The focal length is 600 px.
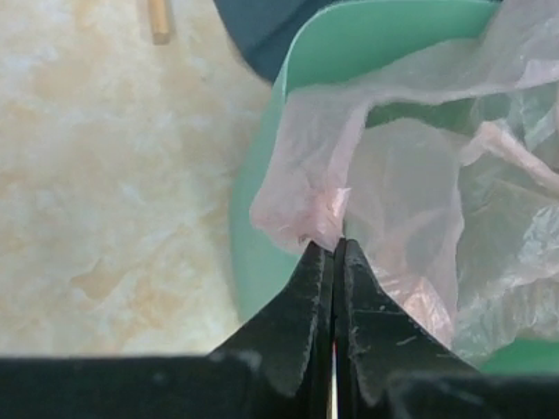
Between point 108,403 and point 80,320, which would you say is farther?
point 80,320

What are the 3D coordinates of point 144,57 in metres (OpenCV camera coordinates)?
(-0.122, -0.140, 0.551)

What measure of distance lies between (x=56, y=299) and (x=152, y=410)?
0.493 metres

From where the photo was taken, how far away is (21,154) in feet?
1.671

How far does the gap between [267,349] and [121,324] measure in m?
0.445

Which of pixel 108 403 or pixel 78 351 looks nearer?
pixel 108 403

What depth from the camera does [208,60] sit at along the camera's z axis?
565mm

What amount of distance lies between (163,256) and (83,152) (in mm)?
111

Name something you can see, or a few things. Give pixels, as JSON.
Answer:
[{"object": "bin", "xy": [259, 249]}, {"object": "bag", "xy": [487, 180]}]

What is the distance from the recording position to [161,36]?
547 millimetres

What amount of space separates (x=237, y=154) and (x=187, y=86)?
78mm

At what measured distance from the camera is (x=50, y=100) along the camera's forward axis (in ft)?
1.719

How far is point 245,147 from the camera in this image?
0.556 m

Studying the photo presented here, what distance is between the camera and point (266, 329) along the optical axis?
87 millimetres

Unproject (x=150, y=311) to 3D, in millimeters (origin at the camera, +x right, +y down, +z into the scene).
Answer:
(-104, 83, 507)

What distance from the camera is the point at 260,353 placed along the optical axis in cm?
7.8

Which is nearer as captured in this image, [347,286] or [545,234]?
[347,286]

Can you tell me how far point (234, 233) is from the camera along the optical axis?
0.515 m
